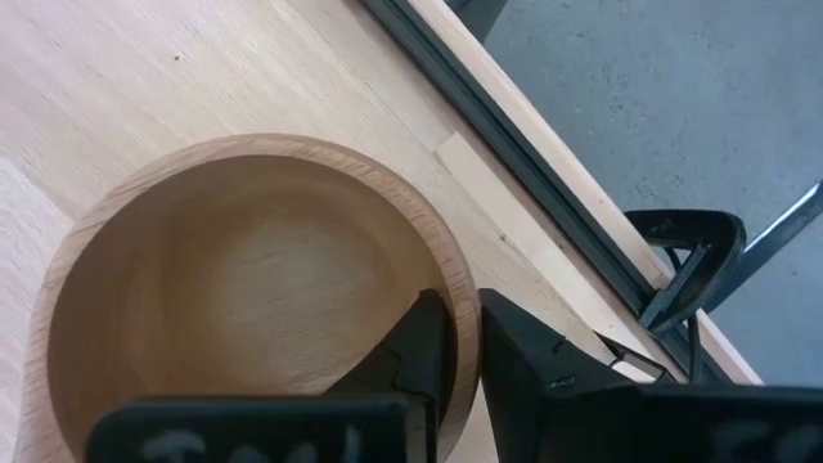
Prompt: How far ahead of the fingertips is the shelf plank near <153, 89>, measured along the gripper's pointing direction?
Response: 5.4 cm

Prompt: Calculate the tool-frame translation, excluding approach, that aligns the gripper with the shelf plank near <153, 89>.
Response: 9.9 cm to the left, 5.2 cm up

